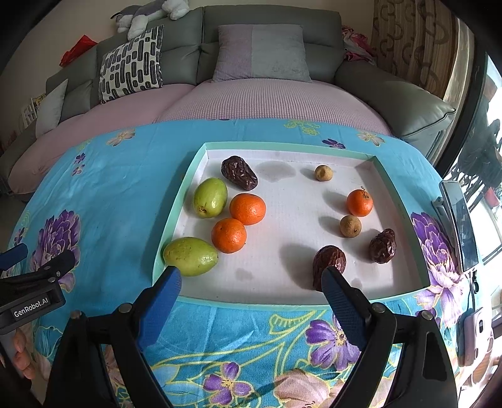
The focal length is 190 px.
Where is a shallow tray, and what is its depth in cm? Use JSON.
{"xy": [270, 271], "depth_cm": 18.9}
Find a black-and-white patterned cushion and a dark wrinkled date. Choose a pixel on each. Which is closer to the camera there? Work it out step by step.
Black-and-white patterned cushion: at (129, 74), depth ≈ 59.4 cm
Dark wrinkled date: at (236, 169), depth ≈ 24.5 cm
Depths: 24.5 < 59.4
Closer: dark wrinkled date
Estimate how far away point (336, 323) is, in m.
0.153
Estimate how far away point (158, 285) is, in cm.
8.6
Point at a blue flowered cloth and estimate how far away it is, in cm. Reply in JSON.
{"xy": [103, 203], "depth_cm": 25.1}
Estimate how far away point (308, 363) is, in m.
0.129
